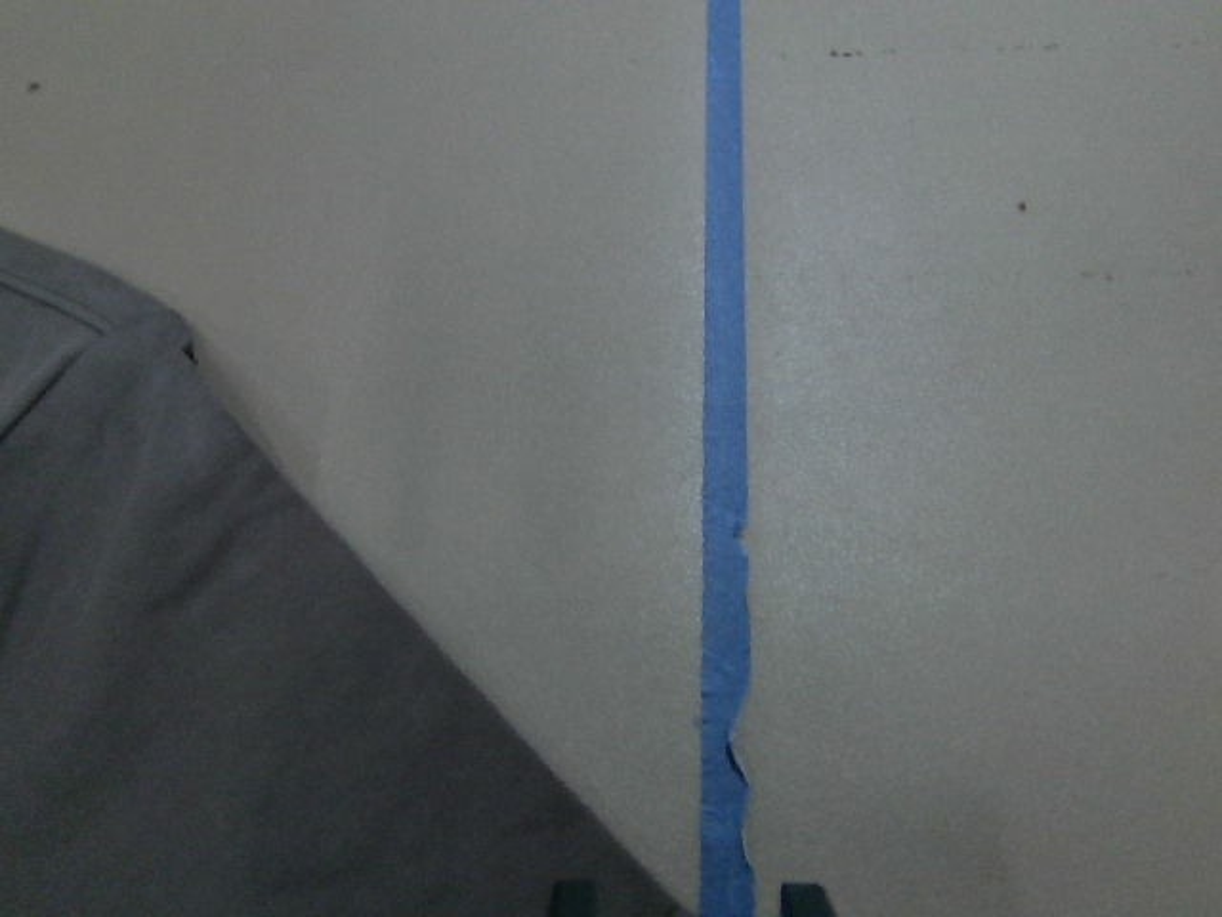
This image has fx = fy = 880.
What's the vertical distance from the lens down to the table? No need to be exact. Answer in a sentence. The lens's height over the table is 18 cm.
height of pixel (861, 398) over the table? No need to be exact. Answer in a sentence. Relative to the table, the height of pixel (861, 398) is 0 cm.
